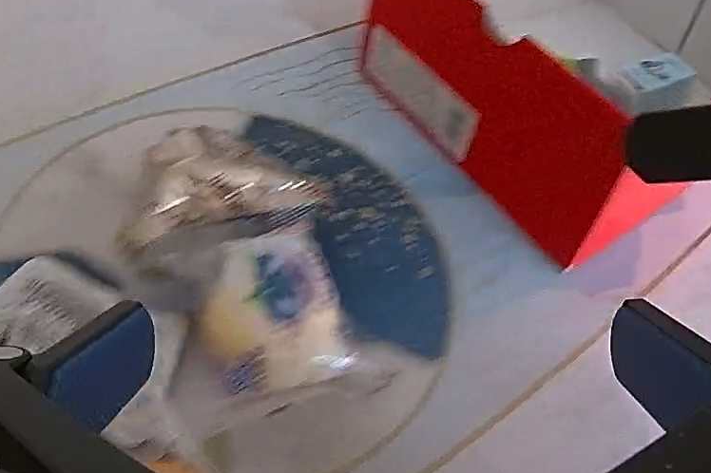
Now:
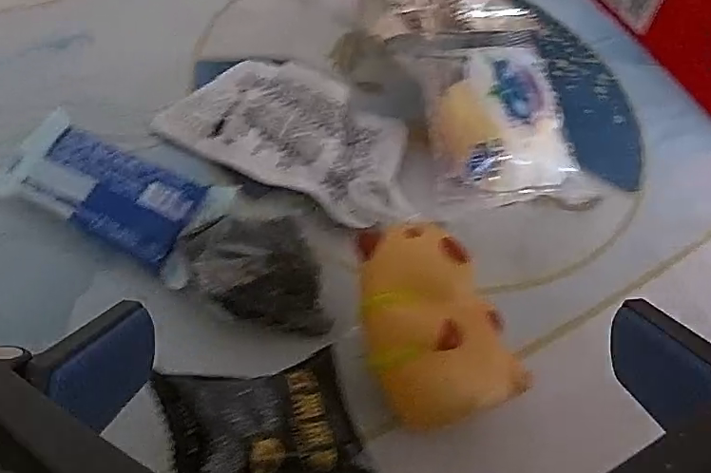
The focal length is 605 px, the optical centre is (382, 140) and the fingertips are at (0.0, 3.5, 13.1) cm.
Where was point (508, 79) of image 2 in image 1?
[271, 275]
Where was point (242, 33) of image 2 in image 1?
[34, 223]
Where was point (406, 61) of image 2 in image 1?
[172, 261]
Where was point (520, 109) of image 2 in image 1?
[285, 308]
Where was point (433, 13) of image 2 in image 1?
[200, 202]
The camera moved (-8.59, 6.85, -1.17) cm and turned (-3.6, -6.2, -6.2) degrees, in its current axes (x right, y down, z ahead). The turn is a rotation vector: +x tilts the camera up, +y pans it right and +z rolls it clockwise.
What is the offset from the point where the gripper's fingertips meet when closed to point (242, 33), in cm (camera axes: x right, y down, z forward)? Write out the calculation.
In image 1: (34, 223)
Lens distortion: too large to triangulate
Estimated depth: about 33.4 cm
Right of the camera: about -8.0 cm
Down from the camera: about -6.1 cm
Offset = (right, down, depth) - fingertips = (-8.0, -6.1, 33.4) - (0.0, 3.5, 13.1) = (-8.0, -9.6, 20.3) cm
Would closing now pinch that exact spot? no
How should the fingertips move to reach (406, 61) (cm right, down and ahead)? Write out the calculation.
In image 1: (172, 261)
Lens distortion: small
Corrected for the turn = (172, 261) rotated by (3.6, 6.2, 6.2) degrees = (235, 200)
Shift in x = 235 - 406 = -171 px
Pixels from centre = 235 - 382 = -147 px
Depth = (focal length * move right - pixels from centre * move ahead) / shift = (605 * (-8.59) - (-147) * (-1.17)) / (-171) = (-5196.95 - 171.99) / (-171) = -5368.94 / (-171) = 31.4 cm
Right of the camera = (x - centre x) * depth / focal length = (406 - 382) * 31.4 / 605 = 1.2 cm
Down from the camera = (y - centre y) * depth / focal length = (61 - 140) * 31.4 / 605 = -4.1 cm
Offset = (right, down, depth) - fingertips = (1.2, -4.1, 31.4) - (0.0, 3.5, 13.1) = (1.2, -7.6, 18.3) cm
Would closing now pinch that exact spot? no
